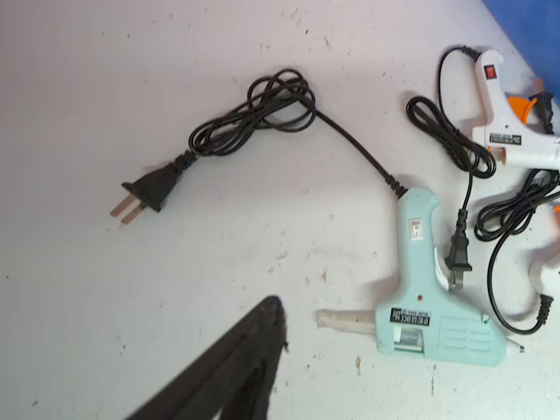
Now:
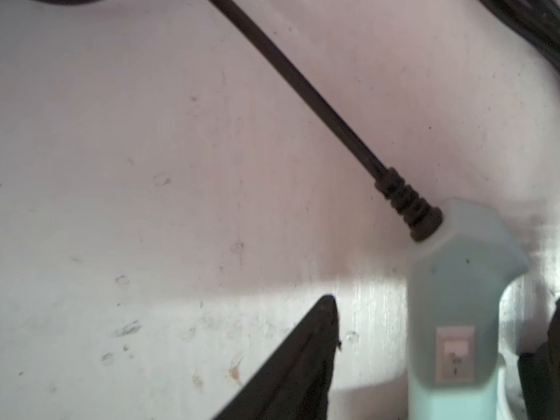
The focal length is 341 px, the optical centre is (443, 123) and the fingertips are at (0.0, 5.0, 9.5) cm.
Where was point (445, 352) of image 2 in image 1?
[411, 227]
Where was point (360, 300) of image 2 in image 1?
[378, 237]
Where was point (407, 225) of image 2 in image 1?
[395, 194]
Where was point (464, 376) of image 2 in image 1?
[419, 235]
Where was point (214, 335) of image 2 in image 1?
[317, 257]
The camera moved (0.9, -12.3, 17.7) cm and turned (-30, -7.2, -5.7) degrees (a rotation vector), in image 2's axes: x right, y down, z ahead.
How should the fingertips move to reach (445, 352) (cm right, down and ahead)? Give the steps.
Match in image 1: (411, 227)
Lens distortion: small
Corrected for the turn = (411, 227) rotated by (30, 7.2, 5.7) degrees = (454, 43)
Disparity in y = 43 - 352 = -309 px
Pixels from centre = 43 - 123 = -80 px
Depth = (focal length * move down - pixels from centre * move ahead) / disparity = (341 * (-12.3) - (-80) * 17.7) / (-309) = (-4194.3 - (-1416)) / (-309) = -2778.3 / (-309) = 9.0 cm
Right of the camera ~ 0.0 cm
Down from the camera ~ 5.7 cm
From the fingertips = (right, down, depth) - fingertips = (0.0, 5.7, 9.0) - (0.0, 5.0, 9.5) = (0.0, 0.7, -0.5) cm
Between the fingers? yes
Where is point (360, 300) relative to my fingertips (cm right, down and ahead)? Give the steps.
Match in image 1: (378, 237)
Lens distortion: small
Corrected for the turn = (378, 237) rotated by (30, 7.2, 5.7) degrees = (422, 49)
Disparity in y = 49 - 300 = -251 px
Pixels from centre = 49 - 123 = -74 px
Depth = (focal length * move down - pixels from centre * move ahead) / disparity = (341 * (-12.3) - (-74) * 17.7) / (-251) = (-4194.3 - (-1309.8)) / (-251) = -2884.5 / (-251) = 11.5 cm
Right of the camera ~ -2.8 cm
Down from the camera ~ 5.6 cm
From the fingertips = (right, down, depth) - fingertips = (-2.8, 5.6, 11.5) - (0.0, 5.0, 9.5) = (-2.8, 0.6, 2.0) cm
Between the fingers? no
